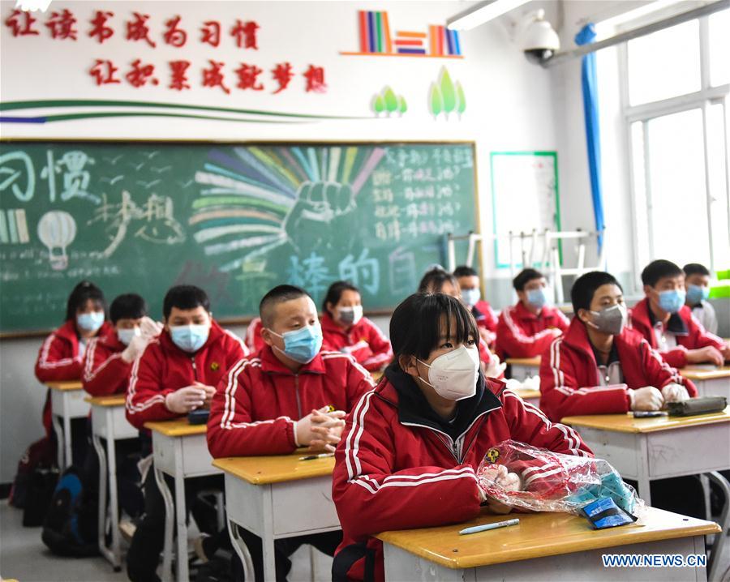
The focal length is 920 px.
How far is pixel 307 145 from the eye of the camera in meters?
6.72

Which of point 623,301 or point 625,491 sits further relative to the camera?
point 623,301

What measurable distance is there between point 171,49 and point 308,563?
12.4 ft

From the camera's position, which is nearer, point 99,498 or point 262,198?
point 99,498

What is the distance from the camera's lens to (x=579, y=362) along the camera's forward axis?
3.46 meters

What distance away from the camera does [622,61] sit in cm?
750

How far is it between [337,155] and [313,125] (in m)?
0.28

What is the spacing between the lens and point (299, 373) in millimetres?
3076

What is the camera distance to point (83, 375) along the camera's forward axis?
4773mm

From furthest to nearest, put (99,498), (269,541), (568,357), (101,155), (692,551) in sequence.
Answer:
1. (101,155)
2. (99,498)
3. (568,357)
4. (269,541)
5. (692,551)

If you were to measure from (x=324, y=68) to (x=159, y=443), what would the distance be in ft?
13.2

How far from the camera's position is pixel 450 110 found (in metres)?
7.25

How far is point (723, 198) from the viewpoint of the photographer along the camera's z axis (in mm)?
6656

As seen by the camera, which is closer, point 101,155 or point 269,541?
point 269,541

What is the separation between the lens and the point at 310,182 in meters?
6.73

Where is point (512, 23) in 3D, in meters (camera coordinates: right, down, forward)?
(1.20, -2.17, 7.48)

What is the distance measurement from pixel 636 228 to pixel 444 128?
5.88 feet

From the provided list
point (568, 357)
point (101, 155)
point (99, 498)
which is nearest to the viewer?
point (568, 357)

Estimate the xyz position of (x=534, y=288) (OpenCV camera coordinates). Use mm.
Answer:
(1163, -19, 6293)

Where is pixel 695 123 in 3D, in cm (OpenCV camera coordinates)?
(247, -125, 686)

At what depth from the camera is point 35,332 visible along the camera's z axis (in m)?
5.93

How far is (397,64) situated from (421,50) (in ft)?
0.78

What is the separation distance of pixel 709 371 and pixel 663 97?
3.44 metres
